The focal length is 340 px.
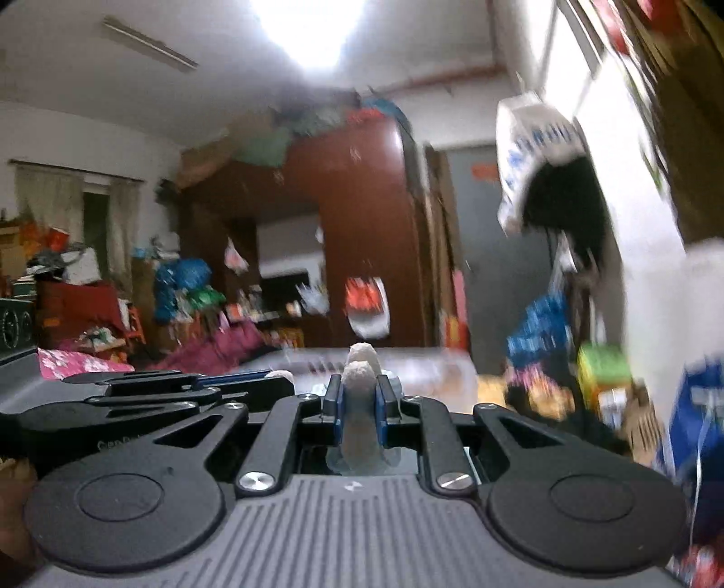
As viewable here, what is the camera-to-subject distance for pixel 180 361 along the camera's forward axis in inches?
54.98

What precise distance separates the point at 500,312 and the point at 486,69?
7.375 ft

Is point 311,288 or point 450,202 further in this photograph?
point 311,288

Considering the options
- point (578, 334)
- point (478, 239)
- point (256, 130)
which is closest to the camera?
point (578, 334)

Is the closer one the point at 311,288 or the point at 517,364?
the point at 517,364

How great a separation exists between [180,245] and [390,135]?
2.581 meters

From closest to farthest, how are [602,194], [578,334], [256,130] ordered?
[602,194], [578,334], [256,130]

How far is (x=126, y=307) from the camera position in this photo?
9.779 feet

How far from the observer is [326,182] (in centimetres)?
270.0

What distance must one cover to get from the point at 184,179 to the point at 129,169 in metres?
0.778

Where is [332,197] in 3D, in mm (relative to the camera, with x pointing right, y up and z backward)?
(-222, 880, -2697)

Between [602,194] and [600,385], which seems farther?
[602,194]

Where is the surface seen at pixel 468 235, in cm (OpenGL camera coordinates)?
(87.6, 55.2, -259.1)

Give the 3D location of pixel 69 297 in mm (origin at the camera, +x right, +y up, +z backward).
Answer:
(-2499, 61, -2116)

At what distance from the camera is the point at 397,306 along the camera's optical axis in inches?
101.22

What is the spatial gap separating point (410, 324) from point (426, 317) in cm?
14.9

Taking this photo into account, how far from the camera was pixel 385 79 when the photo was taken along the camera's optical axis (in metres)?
2.789

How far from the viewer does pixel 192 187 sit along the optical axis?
3289 millimetres

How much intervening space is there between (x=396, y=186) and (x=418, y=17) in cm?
152.1

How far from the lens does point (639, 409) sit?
715 millimetres

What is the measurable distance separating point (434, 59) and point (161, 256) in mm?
3474

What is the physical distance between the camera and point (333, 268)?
275.0 centimetres

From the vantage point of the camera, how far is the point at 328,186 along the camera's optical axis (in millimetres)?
2699
